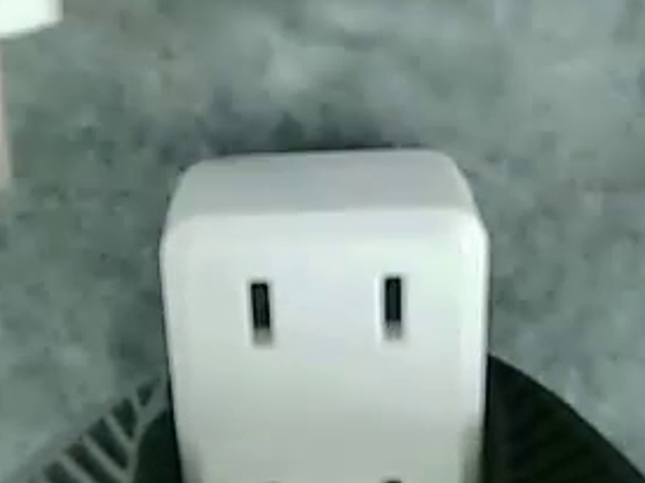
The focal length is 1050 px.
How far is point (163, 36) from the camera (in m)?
0.108
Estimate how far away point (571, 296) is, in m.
0.130
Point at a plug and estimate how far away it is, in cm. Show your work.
Pixel: (327, 280)
Opposite edges: (174, 403), (481, 403)
Apparent span = 481 − 174 = 307 px
Physical span ≈ 3.0 cm
Distance = focal length × physical span ÷ apparent span = 1050 × 3.0 ÷ 307 = 10.3 cm
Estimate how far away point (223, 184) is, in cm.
10.2
